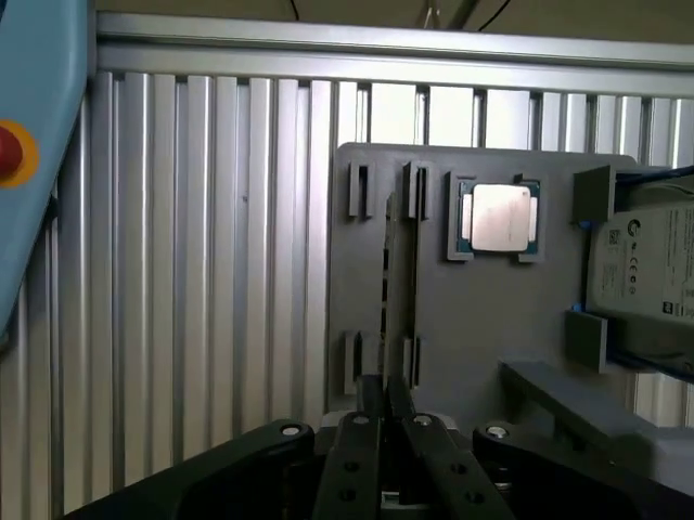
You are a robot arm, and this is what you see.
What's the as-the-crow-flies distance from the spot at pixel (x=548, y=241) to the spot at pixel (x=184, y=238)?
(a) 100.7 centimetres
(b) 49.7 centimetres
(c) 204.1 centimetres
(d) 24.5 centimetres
(d) 24.5 centimetres
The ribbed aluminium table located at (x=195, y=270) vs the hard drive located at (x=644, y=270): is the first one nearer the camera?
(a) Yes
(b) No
(b) No
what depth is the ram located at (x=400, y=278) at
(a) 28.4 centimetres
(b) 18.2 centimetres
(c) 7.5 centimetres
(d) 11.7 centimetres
(a) 28.4 centimetres
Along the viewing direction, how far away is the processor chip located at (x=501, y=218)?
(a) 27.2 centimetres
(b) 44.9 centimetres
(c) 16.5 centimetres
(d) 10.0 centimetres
(a) 27.2 centimetres
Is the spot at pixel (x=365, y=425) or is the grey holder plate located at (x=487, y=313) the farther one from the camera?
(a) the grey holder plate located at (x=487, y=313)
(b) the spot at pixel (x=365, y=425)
(a) the grey holder plate located at (x=487, y=313)
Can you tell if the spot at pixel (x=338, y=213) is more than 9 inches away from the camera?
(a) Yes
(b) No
(a) Yes
